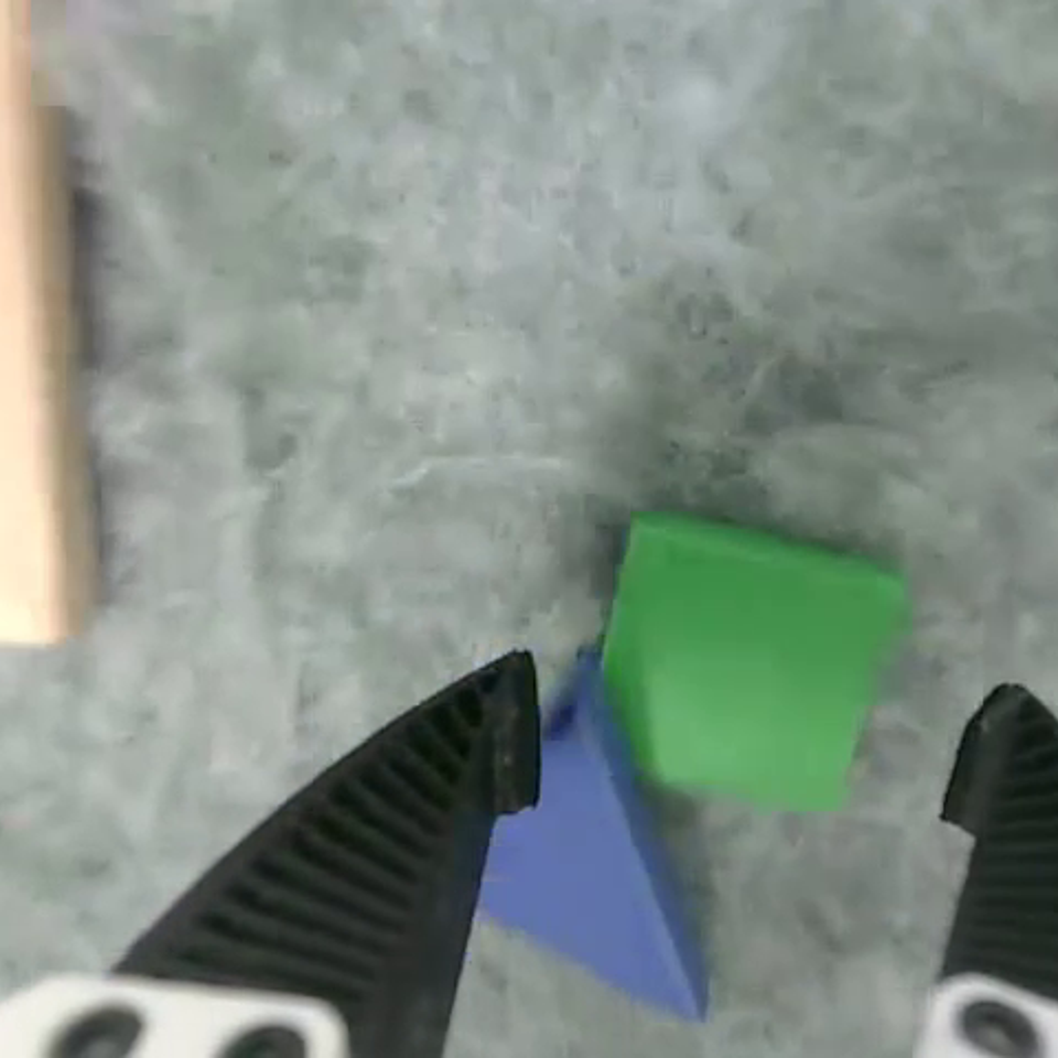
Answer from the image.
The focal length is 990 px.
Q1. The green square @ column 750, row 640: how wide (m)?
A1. Approximately 0.036 meters.

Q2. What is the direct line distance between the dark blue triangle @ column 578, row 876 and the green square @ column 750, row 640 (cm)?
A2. Approximately 4.1 centimeters.

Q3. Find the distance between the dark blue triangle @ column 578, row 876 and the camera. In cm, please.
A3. Approximately 13.7 centimeters.

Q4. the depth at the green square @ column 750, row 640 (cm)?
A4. Approximately 13.1 centimeters.

